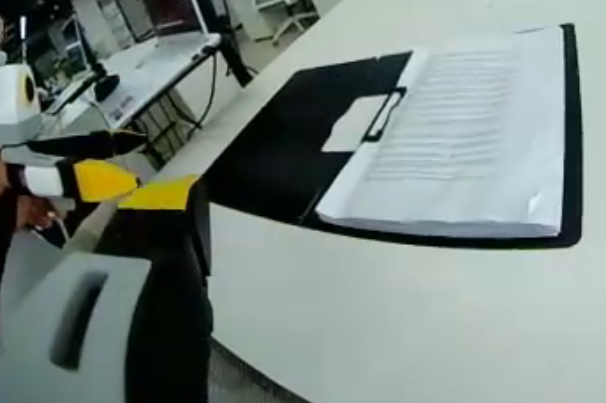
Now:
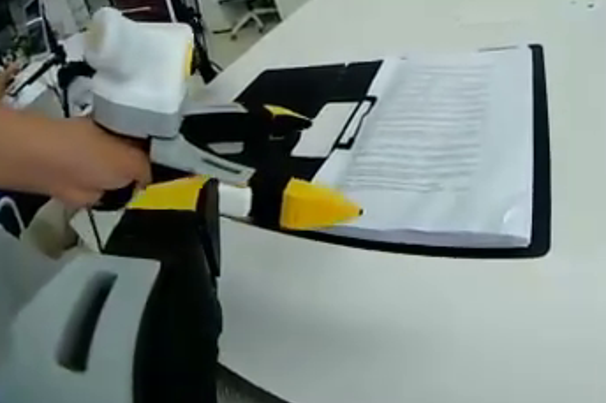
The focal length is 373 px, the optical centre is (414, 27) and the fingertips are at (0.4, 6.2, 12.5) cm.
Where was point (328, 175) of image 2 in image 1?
[355, 168]
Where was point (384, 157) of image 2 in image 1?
[411, 147]
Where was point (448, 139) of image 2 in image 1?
[474, 126]
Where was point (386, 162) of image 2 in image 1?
[412, 153]
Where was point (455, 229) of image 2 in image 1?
[480, 219]
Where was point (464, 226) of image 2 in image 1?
[489, 215]
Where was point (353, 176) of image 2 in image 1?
[379, 168]
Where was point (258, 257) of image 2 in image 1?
[283, 253]
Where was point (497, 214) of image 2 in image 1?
[523, 202]
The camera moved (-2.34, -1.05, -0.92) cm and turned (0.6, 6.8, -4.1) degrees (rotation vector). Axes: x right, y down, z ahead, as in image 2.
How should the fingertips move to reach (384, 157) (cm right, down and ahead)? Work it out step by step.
In image 1: (411, 147)
Lens distortion: small
With the camera's turn undone = (411, 147) rotated by (-0.6, -6.8, 4.1) degrees = (358, 150)
Shift in x = 358 - 384 = -26 px
Pixels from centre = 358 - 414 = -56 px
Depth = (focal length · move right - pixels from centre · move ahead) / shift = (373 · (-2.34) - (-56) · (-0.92)) / (-26) = (-872.82 - 51.52) / (-26) = -924.34 / (-26) = 35.6 cm
Right of the camera ≈ -3.0 cm
Down from the camera ≈ 13.0 cm
Offset = (right, down, depth) - fingertips = (-3.0, 13.0, 35.6) - (0.4, 6.2, 12.5) = (-3.4, 6.8, 23.1) cm
Between the fingers? no
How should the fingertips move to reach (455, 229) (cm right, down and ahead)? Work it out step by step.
In image 1: (480, 219)
Lens distortion: significant, but it mostly cancels in the depth
With the camera's turn undone = (480, 219) rotated by (-0.6, -6.8, 4.1) degrees = (421, 224)
Shift in x = 421 - 455 = -34 px
Pixels from centre = 421 - 414 = 7 px
Depth = (focal length · move right - pixels from centre · move ahead) / shift = (373 · (-2.34) - 7 · (-0.92)) / (-34) = (-872.82 - (-6.44)) / (-34) = -866.38 / (-34) = 25.5 cm
Right of the camera ≈ 3.1 cm
Down from the camera ≈ 15.5 cm
Offset = (right, down, depth) - fingertips = (3.1, 15.5, 25.5) - (0.4, 6.2, 12.5) = (2.7, 9.3, 13.0) cm
Between the fingers? no
